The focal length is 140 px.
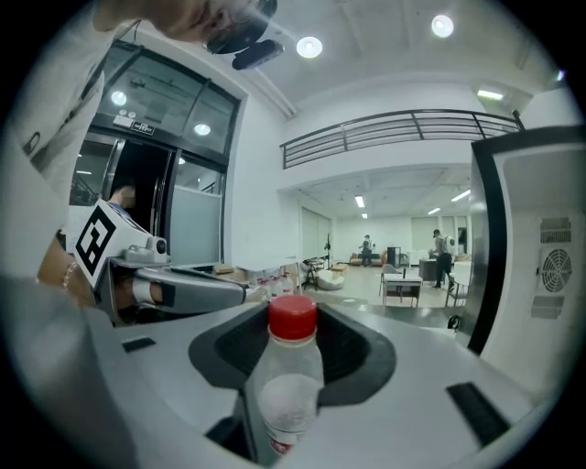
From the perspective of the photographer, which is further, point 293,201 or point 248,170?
point 293,201

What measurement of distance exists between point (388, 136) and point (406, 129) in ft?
1.341

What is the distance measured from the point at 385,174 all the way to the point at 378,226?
12.883 ft

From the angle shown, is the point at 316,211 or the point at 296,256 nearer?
the point at 296,256

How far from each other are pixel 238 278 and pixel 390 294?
101.60 inches

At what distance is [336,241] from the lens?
6357 mm

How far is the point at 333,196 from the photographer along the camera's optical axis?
13.634 ft

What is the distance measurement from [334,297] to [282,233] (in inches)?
76.62

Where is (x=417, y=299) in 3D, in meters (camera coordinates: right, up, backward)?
(2.017, -1.028, -1.720)

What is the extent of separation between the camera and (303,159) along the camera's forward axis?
2902mm

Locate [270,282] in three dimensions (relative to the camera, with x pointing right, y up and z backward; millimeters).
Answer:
(-406, -740, -2152)

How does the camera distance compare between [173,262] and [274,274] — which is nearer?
[173,262]

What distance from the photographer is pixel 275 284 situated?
2.210 m

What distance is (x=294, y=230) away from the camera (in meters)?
3.779

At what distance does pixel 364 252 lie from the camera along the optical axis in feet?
18.798

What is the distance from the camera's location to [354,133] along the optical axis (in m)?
2.303

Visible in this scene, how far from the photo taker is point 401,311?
1.734m
